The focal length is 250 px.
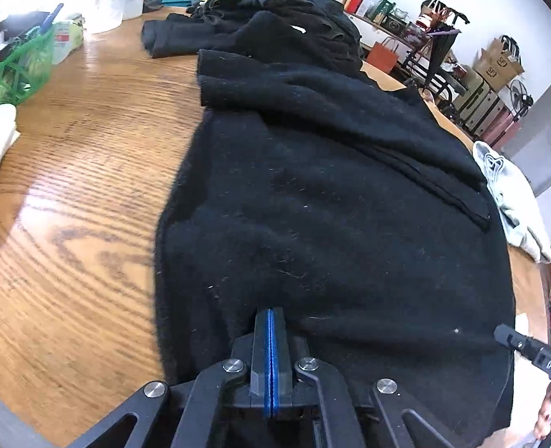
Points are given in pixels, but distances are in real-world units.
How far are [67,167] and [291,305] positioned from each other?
0.221 m

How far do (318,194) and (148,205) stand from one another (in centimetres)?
13.3

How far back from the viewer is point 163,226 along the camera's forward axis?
0.157 metres

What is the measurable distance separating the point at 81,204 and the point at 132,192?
45 millimetres

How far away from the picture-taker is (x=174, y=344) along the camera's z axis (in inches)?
4.81

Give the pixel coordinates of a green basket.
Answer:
[12,75]

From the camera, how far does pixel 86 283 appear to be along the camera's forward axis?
0.128 metres

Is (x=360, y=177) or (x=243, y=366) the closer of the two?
(x=243, y=366)

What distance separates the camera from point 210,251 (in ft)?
0.488

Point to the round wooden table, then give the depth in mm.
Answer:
[77, 184], 158 mm

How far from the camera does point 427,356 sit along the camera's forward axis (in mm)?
158

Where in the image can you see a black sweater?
(328,200)

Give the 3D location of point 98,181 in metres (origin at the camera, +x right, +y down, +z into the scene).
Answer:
(-0.143, -0.039, 0.166)

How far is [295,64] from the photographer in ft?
0.908

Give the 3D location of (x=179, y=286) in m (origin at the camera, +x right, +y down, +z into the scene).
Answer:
(-0.057, 0.037, 0.139)

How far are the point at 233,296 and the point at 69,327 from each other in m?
0.114

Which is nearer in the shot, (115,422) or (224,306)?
(115,422)

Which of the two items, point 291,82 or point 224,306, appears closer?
point 224,306

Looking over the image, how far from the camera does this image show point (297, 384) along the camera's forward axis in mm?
69

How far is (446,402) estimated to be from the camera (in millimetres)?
136
